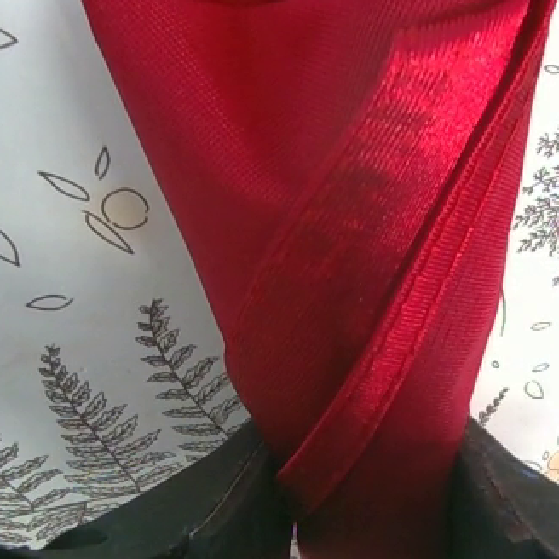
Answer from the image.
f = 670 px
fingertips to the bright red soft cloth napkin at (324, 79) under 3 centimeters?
nope
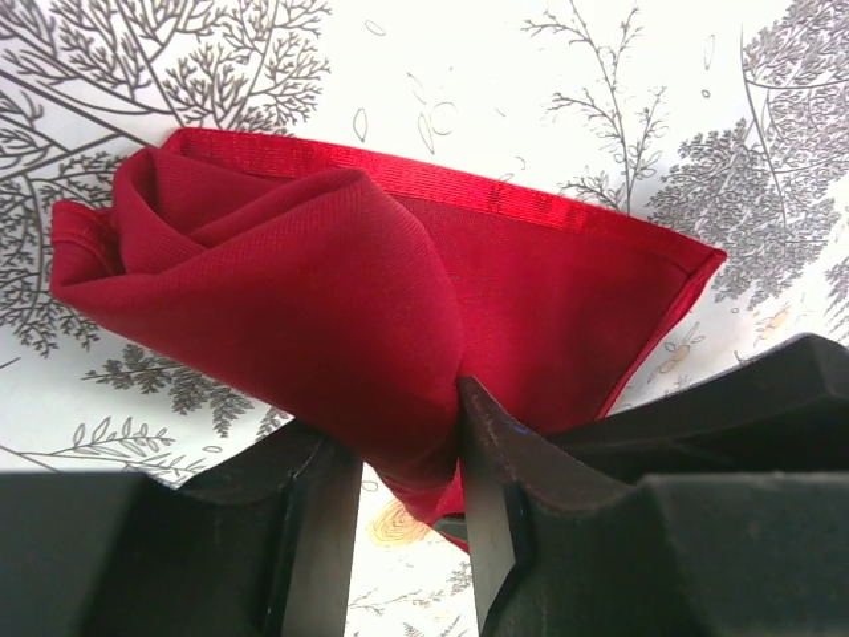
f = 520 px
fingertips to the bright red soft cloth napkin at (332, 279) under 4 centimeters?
nope
